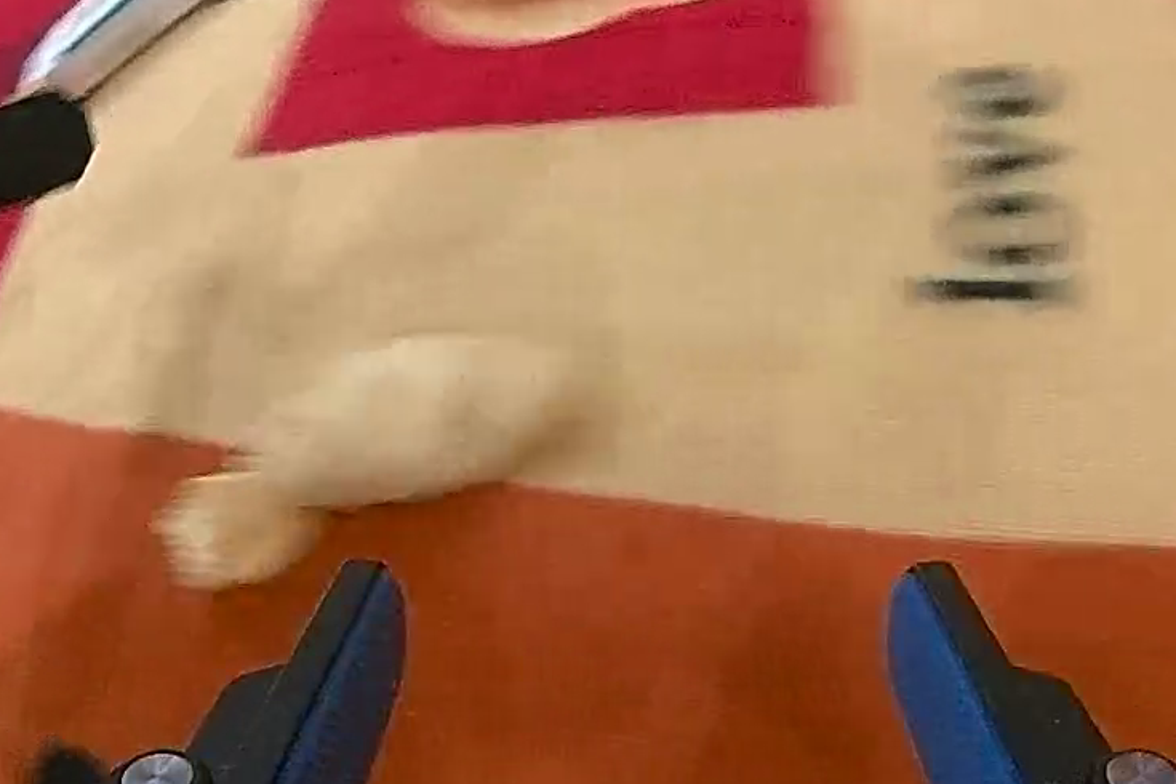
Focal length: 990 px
Input: If something struck the crumpled cream tissue on its right as seen in the photo, would the crumpled cream tissue move toward the middle or the edge of the frame?
Output: the edge
Input: To approach the crumpled cream tissue, should a gripper at the image's centre head left or right in the picture?
Output: left
